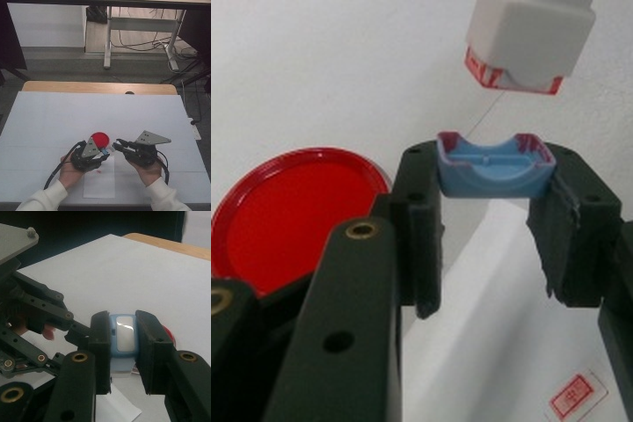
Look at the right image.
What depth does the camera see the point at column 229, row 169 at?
It's about 20.5cm away.

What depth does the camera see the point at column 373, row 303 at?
It's about 6.0cm away.

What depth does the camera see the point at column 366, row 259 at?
It's about 7.0cm away.

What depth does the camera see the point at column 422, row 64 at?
It's about 23.3cm away.

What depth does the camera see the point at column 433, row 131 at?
It's about 20.0cm away.

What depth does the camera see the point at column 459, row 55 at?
It's about 23.3cm away.

